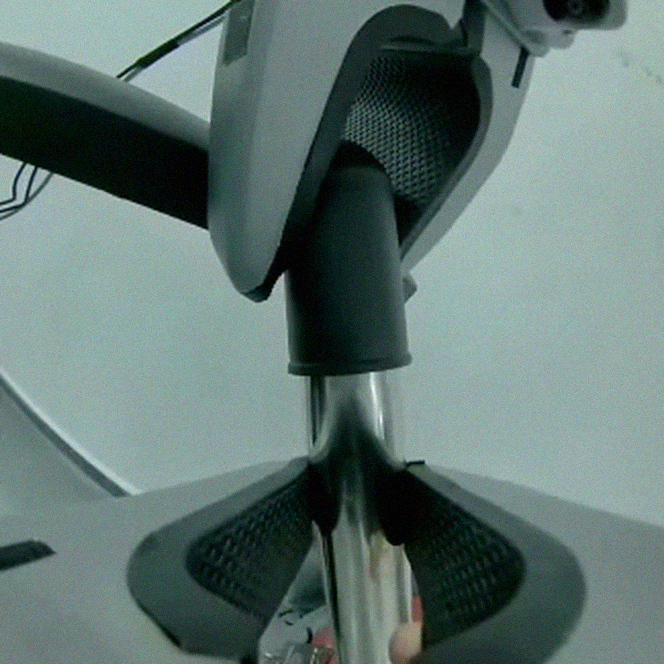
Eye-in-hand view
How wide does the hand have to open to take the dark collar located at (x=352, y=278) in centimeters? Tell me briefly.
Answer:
It's about 4.0 centimetres across.
